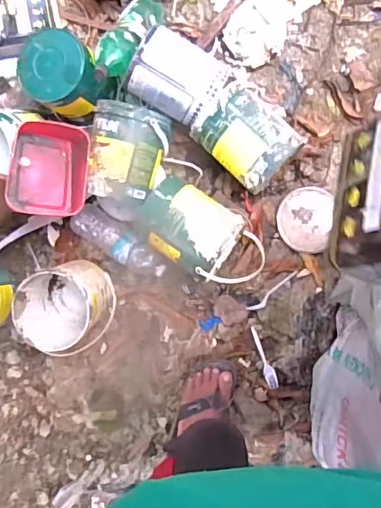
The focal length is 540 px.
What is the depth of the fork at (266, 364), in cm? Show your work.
Opposite edges: (252, 325), (274, 390)
Actual span ~ 16.4 cm
Span in pixels = sqrt((274 - 252)**2 + (390 - 325)**2) = 69 px
Distance = focal length * actual span / span in pixels = 540 * 16.4 / 69 = 128.3 cm
